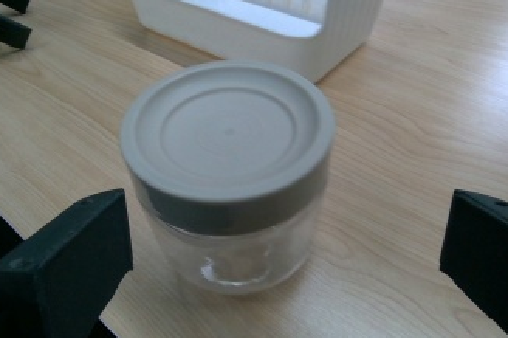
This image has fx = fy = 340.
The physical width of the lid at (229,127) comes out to 7.1 cm.
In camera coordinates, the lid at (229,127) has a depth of 12.8 cm.
